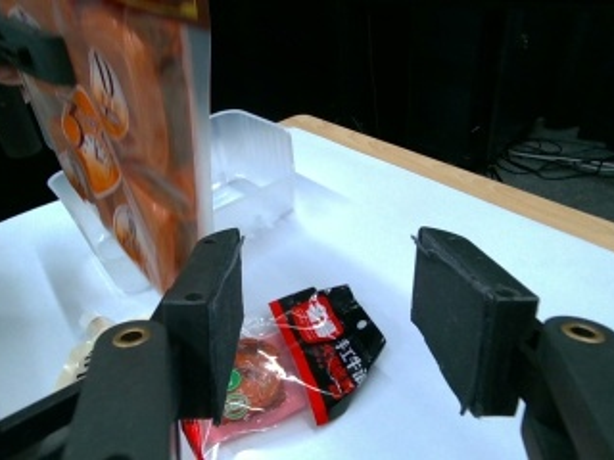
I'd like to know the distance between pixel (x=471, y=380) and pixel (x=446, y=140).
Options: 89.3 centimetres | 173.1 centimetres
173.1 centimetres

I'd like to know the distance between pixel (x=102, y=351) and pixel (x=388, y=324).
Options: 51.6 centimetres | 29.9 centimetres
29.9 centimetres

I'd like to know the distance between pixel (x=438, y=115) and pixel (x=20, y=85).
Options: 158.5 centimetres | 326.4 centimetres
158.5 centimetres

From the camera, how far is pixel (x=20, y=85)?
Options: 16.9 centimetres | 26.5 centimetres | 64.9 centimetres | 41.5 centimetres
26.5 centimetres

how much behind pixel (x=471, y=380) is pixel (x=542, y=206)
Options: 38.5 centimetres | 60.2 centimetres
38.5 centimetres

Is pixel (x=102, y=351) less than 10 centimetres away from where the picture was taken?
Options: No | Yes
Yes

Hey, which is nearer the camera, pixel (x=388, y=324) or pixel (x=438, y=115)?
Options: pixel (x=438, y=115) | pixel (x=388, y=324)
pixel (x=388, y=324)

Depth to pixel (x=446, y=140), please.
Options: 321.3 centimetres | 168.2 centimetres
168.2 centimetres

